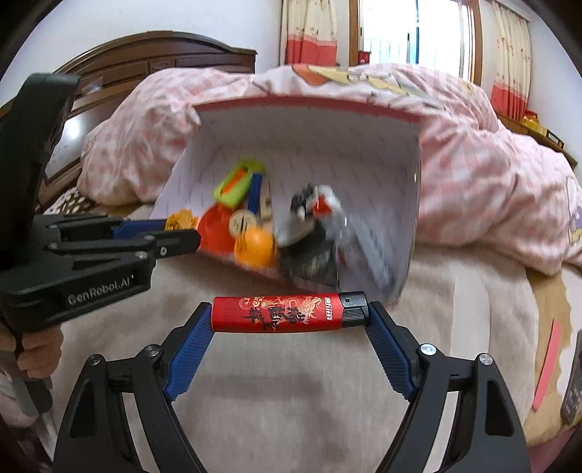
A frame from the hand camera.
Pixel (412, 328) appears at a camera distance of 17 cm.
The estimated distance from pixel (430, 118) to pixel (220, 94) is 32 cm.
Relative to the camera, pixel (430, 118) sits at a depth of 20 cm.
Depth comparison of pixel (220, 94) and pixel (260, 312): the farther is pixel (220, 94).
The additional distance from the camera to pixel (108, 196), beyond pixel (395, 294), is 18 cm.
